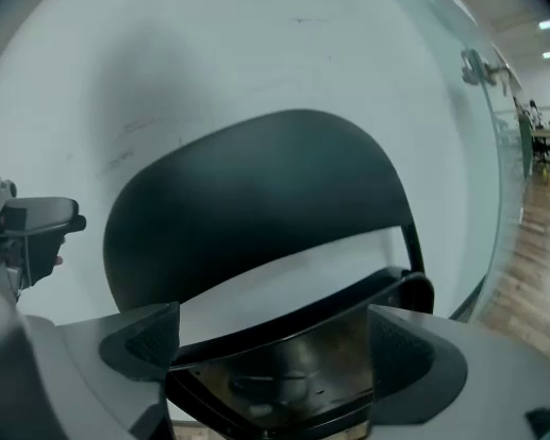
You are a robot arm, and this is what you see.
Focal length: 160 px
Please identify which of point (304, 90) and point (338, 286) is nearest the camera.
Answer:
point (304, 90)
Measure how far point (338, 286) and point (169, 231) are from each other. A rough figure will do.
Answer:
29 centimeters
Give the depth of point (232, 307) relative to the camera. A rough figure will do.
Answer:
25 centimeters
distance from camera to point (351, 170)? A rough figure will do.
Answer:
18 centimeters
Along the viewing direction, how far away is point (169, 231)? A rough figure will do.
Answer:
17 centimeters
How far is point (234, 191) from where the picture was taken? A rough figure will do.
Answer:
17 centimeters
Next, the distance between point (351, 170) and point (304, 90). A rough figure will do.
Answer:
15 centimeters
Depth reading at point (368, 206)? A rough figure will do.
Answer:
18 centimeters
